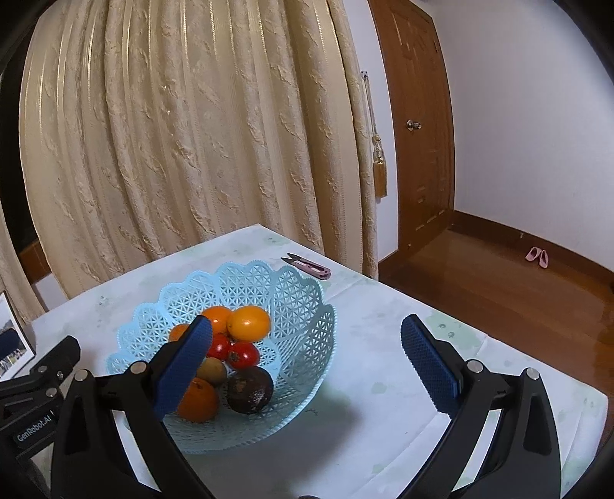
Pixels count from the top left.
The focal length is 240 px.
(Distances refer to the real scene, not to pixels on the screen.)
Point x=456, y=222 and point x=177, y=154 sit about 2388 millimeters from each other.
The 3D distance between point x=233, y=218 and point x=389, y=122 comes to 1015 millimeters.
From the lens, point x=389, y=122 is about 1132 millimeters away.
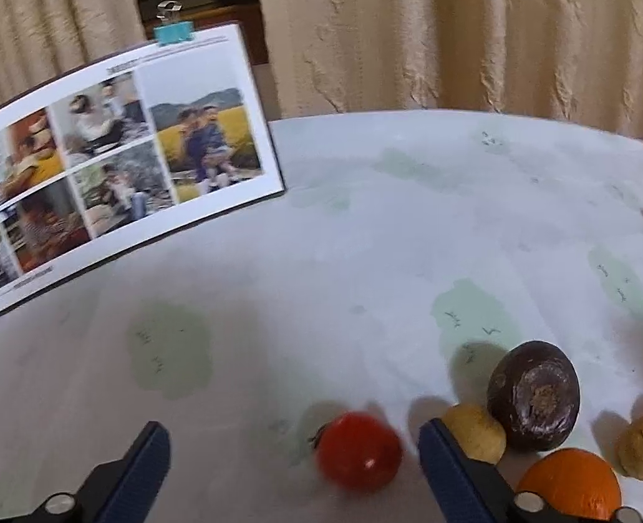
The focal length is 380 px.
Point x=225, y=190 and point x=438, y=166 sit about 180 millimeters from each other.
The 3D distance between point x=145, y=402 and point x=447, y=90 comes to 672 millimeters.
From the lens, point x=225, y=190 is about 278 millimeters away.
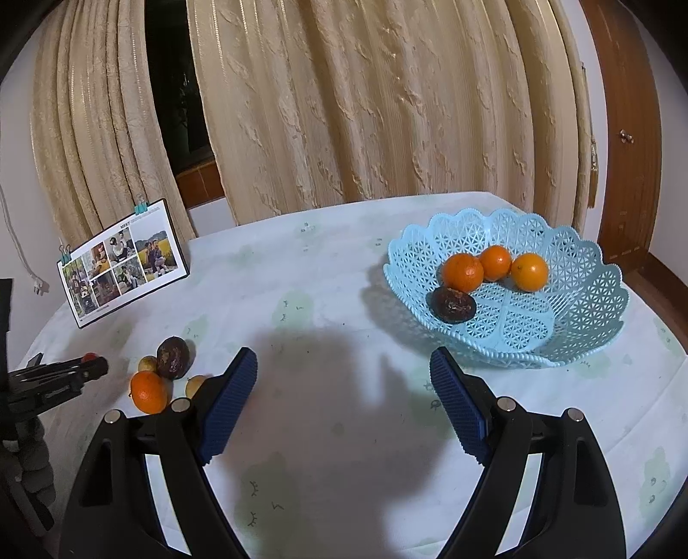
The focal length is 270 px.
Point x=372, y=418 and point x=363, y=302 sit about 126 millimeters from each other.
The 3D distance between point x=152, y=284 and point x=362, y=319 comes to 381 millimeters.
From the lens, point x=288, y=259 is about 369 millimeters away.
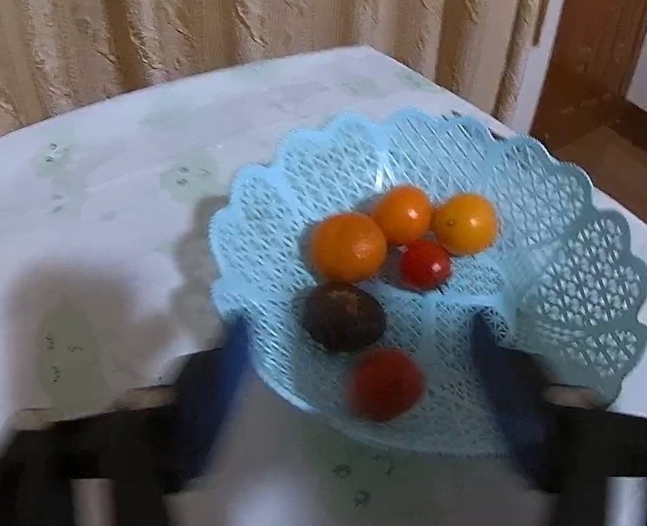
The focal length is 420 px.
Point x=539, y=121 and point x=578, y=277 sit about 1514 millimeters from each other.
The 3D distance between point x=436, y=390 and point x=455, y=379 comes to 13 millimeters.
From the lens, point x=578, y=277 is about 204 millimeters away.
